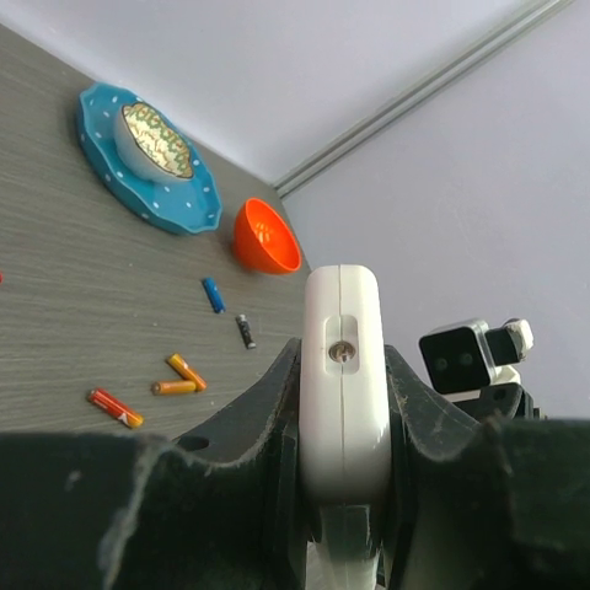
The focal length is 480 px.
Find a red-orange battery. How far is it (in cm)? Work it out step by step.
Location: (101, 398)
Endpoints: (91, 391), (140, 425)
Span in pixels = √((140 - 91)² + (425 - 391)²) = 60 px
Real span ≈ 4.4 cm
Depth = focal length × real span / span in pixels = 480 × 4.4 / 60 = 35.2 cm
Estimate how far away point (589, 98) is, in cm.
77.0
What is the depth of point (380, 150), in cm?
90.1
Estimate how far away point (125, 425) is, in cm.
35.9
